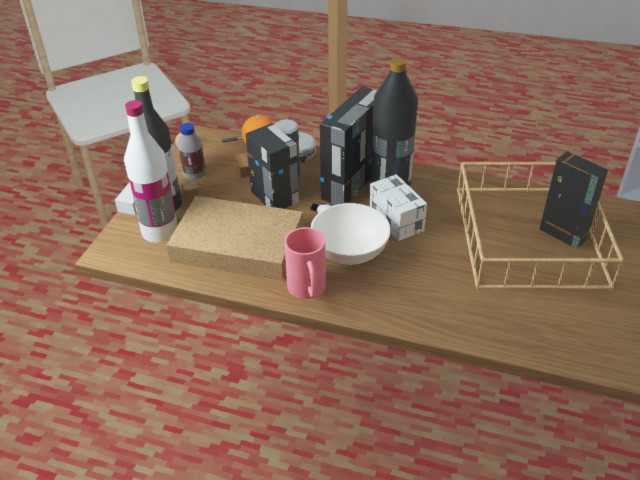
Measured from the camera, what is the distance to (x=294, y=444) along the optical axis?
84.19 inches

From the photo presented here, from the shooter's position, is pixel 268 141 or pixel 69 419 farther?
pixel 69 419

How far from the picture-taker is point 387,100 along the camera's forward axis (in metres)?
1.425

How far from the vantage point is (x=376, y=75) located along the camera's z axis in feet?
12.281

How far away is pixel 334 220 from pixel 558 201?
44.3cm

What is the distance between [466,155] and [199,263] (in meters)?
2.030

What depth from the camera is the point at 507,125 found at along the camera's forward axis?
3.381m

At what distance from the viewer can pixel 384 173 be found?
1.534m

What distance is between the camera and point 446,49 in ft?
12.934

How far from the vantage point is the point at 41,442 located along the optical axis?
215.5 cm

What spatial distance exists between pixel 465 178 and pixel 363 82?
7.494 ft

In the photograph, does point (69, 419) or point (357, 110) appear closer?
point (357, 110)

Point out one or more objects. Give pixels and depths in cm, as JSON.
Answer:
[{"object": "bottle", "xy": [191, 153], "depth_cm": 160.0}]

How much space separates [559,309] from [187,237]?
71.7 cm

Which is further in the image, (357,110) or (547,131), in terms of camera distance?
(547,131)

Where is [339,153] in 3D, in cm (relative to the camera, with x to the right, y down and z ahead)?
(3.9, -17.5, 147.7)

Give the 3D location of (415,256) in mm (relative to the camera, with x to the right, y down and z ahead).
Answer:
(190, 33, 1449)

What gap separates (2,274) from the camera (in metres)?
2.688
